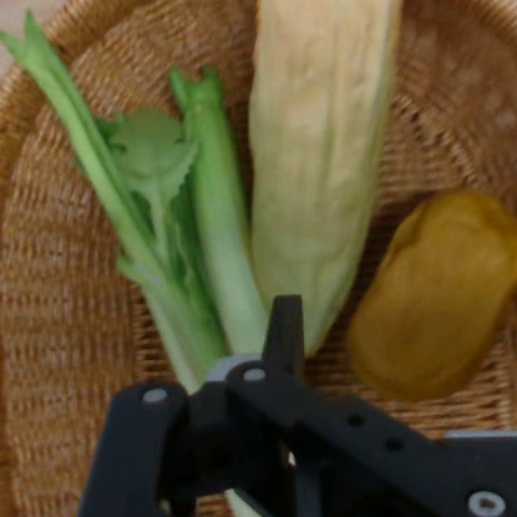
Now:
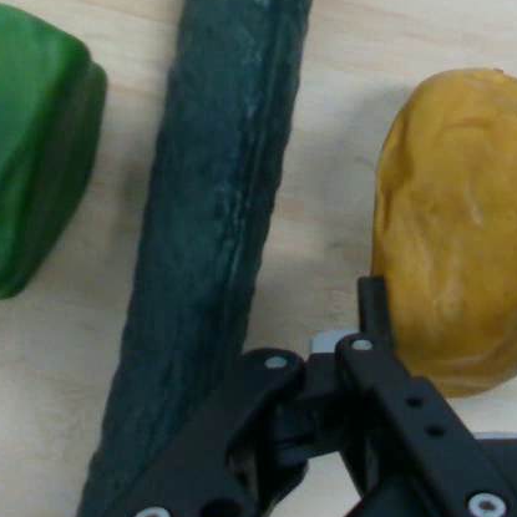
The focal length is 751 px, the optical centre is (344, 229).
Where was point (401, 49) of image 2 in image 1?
out of view
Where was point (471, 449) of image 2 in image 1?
on the gripper
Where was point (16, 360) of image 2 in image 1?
out of view
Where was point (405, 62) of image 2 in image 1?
out of view
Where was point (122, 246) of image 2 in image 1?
out of view
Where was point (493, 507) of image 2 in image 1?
on the gripper
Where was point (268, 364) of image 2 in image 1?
on the gripper
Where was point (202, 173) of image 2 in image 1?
out of view
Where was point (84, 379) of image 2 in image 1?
out of view
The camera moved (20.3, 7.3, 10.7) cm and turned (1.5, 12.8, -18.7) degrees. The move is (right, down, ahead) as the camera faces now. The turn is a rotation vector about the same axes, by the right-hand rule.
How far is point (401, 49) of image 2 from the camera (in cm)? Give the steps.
Match in image 1: out of view, so can't triangulate
Depth by eye ≈ 26.6 cm
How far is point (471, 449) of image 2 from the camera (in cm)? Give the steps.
Match in image 1: it moves with the camera, so can't triangulate
Depth by eye ≈ 10.5 cm
